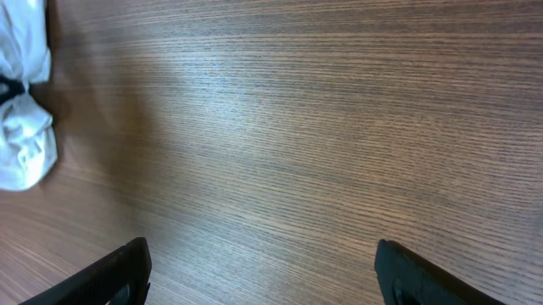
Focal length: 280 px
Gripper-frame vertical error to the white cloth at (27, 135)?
down 4.5cm

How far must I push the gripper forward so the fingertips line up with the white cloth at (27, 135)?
22.5cm

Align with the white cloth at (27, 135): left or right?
left

